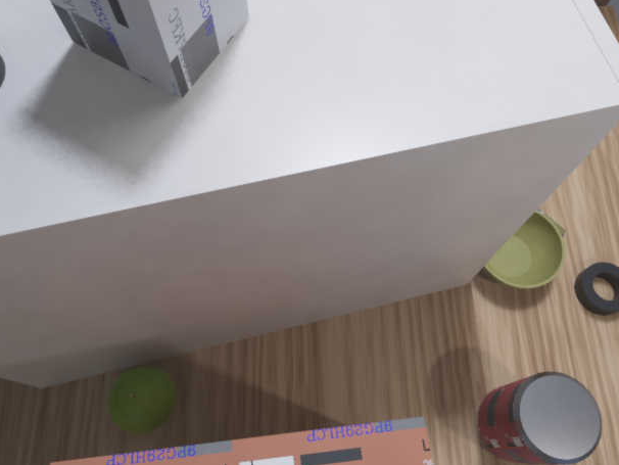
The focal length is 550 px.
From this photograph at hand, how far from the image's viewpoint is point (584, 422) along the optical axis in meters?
0.449

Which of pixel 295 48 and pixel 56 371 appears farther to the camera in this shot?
pixel 56 371

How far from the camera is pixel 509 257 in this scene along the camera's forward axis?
617mm

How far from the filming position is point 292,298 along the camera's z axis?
48.6cm

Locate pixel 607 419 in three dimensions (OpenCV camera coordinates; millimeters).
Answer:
(304, 191, 555)

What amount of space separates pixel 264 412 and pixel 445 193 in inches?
12.69

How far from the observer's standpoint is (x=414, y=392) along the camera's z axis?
564mm

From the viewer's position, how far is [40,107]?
287mm

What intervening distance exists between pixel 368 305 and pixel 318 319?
5.6 centimetres

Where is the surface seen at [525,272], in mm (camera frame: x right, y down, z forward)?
(242, 45, 610)

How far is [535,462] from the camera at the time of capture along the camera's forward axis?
0.473m

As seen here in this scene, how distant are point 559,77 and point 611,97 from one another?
29 mm

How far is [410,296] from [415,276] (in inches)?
3.19

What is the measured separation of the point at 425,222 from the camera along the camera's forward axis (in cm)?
38.7

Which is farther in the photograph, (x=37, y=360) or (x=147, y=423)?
(x=147, y=423)

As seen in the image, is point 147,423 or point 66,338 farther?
point 147,423

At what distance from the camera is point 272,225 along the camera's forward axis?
326 millimetres
